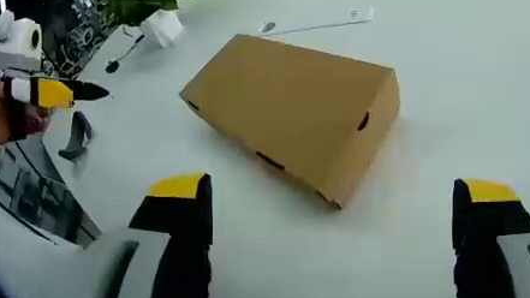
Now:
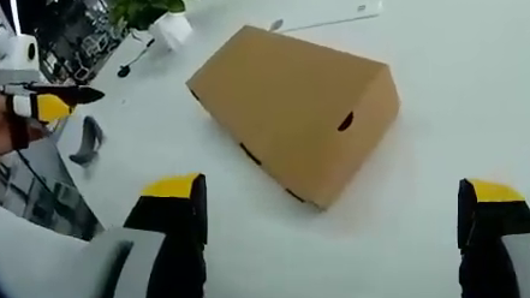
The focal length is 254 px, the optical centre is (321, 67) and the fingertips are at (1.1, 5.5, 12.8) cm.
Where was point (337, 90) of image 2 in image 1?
[348, 93]
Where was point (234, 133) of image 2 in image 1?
[242, 138]
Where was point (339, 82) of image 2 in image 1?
[349, 86]
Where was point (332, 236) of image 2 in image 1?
[344, 234]
